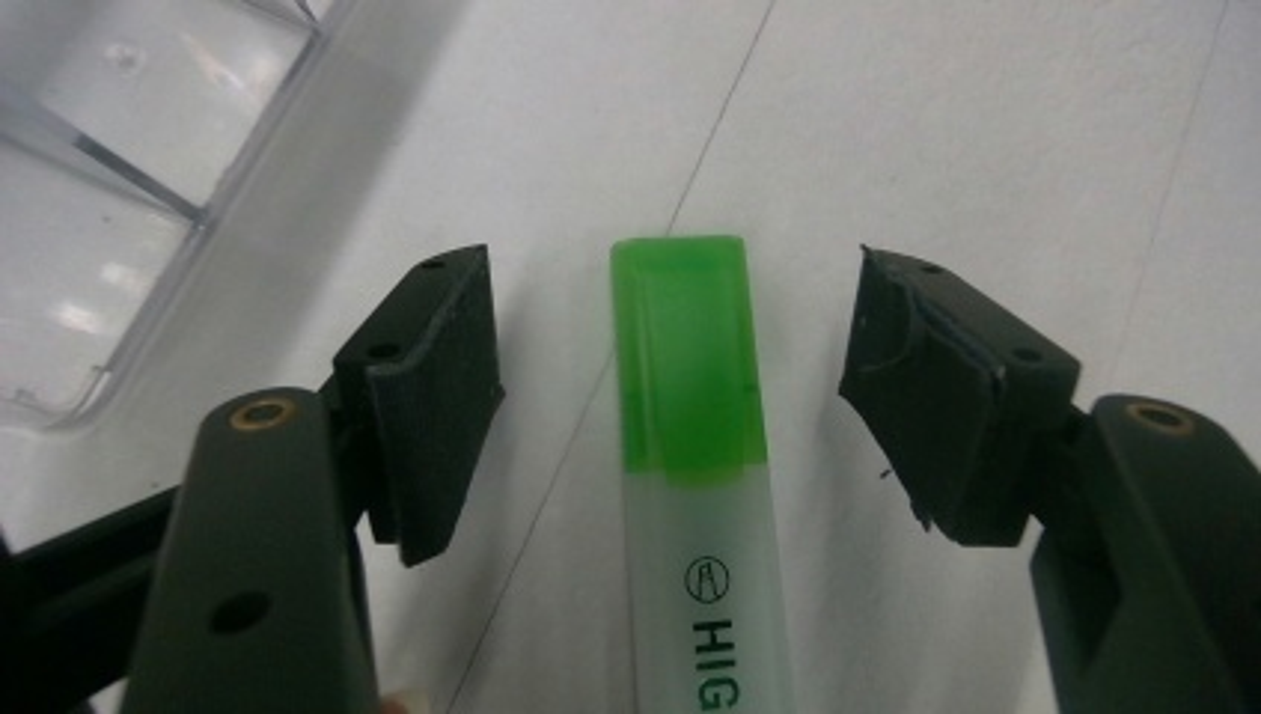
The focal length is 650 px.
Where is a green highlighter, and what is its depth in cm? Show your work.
Pixel: (703, 554)
Edge pixels: (625, 481), (767, 472)
Apparent size = √((767 - 625)² + (481 - 472)²) = 142 px
Real size ≈ 2.2 cm
Depth = focal length · real size / apparent size = 650 · 2.2 / 142 = 10.1 cm
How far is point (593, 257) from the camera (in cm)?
11.8
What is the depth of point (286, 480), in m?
0.062
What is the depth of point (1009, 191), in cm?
12.9
